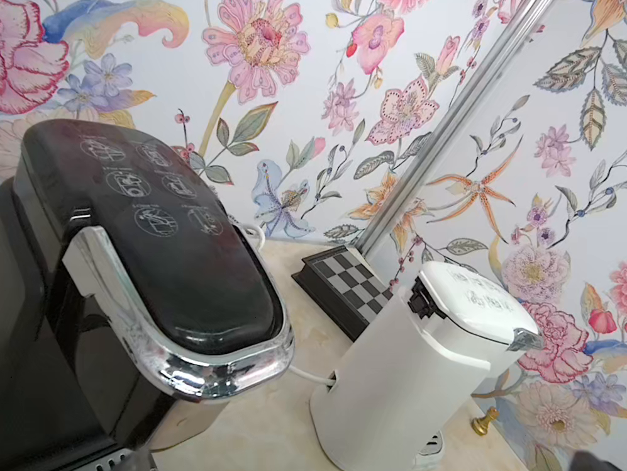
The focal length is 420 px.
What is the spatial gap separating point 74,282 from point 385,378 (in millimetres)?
319

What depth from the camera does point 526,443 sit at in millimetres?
759

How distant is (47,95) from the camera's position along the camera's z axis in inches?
19.60

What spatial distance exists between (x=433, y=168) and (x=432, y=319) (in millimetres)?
595

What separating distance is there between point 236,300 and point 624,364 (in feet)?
2.404

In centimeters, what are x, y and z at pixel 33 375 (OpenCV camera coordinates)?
(-16.1, 7.7, 26.7)

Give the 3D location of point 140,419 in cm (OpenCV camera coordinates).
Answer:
(-8.5, 8.7, 22.3)

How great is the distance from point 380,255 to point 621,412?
56.4cm

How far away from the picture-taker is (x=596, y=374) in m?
0.689

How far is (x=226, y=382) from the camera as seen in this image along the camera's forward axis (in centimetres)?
20.3

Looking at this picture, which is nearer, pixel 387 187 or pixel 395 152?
pixel 395 152

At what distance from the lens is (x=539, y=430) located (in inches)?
29.34

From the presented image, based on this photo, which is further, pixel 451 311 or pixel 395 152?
pixel 395 152

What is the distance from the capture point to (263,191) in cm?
76.5

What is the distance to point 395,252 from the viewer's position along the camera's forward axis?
3.280 ft

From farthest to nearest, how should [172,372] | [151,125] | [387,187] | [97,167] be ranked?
[387,187], [151,125], [97,167], [172,372]

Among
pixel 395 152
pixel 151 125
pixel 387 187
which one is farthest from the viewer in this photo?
pixel 387 187

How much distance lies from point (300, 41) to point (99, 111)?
27.5cm

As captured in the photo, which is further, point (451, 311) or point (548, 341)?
point (548, 341)

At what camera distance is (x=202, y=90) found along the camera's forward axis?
58.3cm

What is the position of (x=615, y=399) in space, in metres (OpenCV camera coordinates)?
(0.518, 0.263, 0.666)

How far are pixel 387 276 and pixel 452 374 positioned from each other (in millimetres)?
583

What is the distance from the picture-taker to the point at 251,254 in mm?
272
